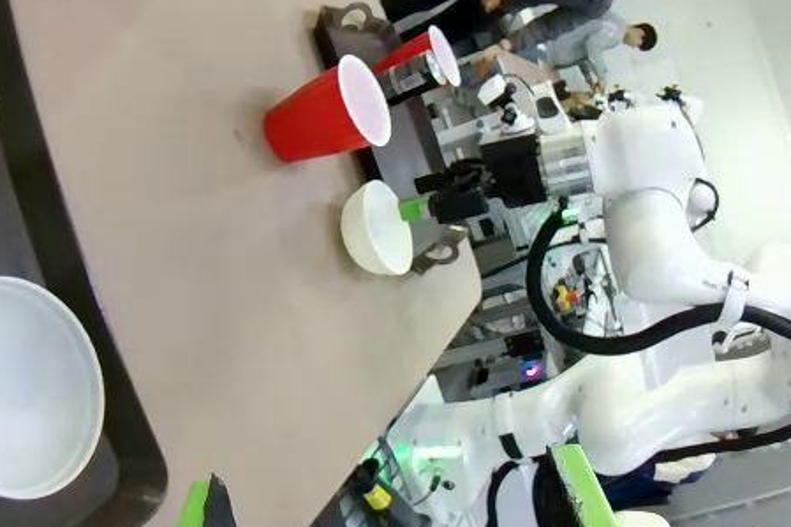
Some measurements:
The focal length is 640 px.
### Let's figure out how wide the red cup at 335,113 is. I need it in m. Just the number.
0.078

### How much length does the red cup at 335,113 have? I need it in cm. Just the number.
12.9

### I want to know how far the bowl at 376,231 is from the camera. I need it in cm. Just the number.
75.8

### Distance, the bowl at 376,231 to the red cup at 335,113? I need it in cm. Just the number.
18.7

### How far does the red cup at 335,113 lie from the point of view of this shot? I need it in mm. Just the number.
617

